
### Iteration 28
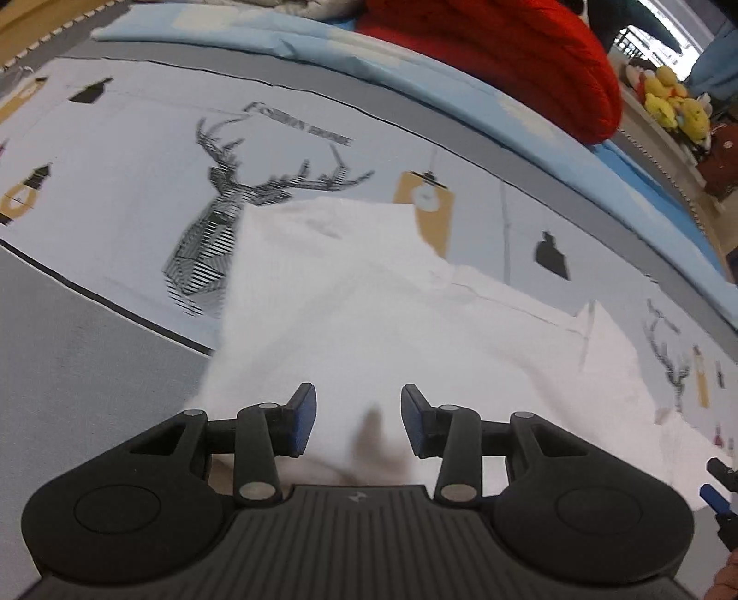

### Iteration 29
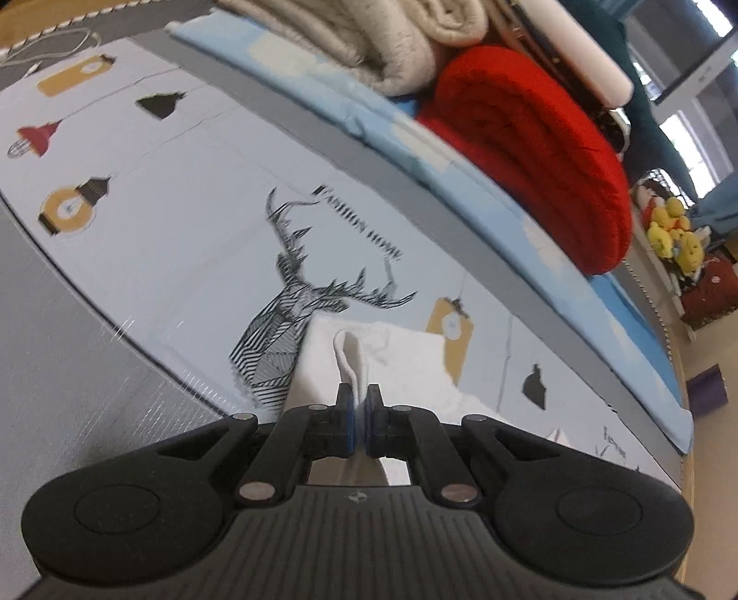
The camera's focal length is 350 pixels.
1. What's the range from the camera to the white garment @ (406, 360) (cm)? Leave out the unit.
30.8
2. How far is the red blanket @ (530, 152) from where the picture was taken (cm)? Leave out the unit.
54.3
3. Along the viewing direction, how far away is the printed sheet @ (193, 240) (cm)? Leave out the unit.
27.0
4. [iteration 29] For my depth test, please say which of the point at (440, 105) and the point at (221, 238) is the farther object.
point at (440, 105)
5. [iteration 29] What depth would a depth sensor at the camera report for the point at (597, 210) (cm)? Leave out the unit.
54.2
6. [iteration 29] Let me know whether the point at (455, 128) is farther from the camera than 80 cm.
No
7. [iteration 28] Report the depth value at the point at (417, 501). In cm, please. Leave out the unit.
5.7
